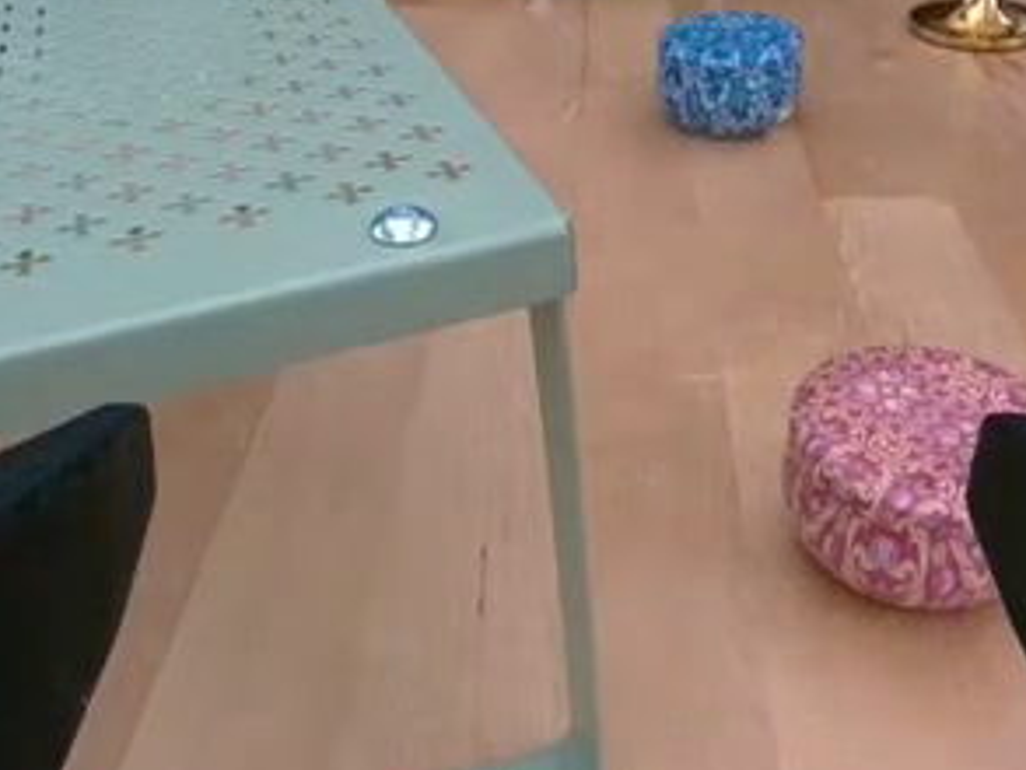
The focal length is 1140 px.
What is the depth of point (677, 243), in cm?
43.3
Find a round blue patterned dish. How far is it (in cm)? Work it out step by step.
Location: (726, 50)
Edge pixels: (660, 73), (800, 73)
Apparent span = 800 - 660 = 140 px
Physical span ≈ 6.0 cm
Distance from the camera = focal length · physical span / apparent span = 1140 · 6.0 / 140 = 48.9 cm
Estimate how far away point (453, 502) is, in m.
0.318
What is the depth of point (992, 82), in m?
0.542
